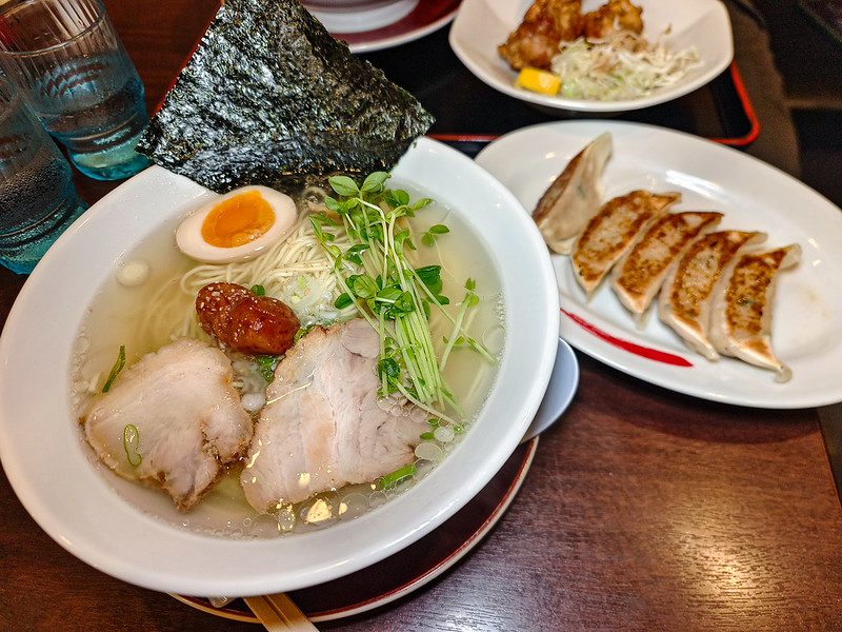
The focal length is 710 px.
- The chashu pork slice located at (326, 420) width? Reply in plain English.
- The width across the chashu pork slice located at (326, 420) works out to 70 mm.
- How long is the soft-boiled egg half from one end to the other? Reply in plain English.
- The overall length of the soft-boiled egg half works out to 51 mm.
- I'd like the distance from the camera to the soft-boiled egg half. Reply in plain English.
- The depth of the soft-boiled egg half is 292 mm.
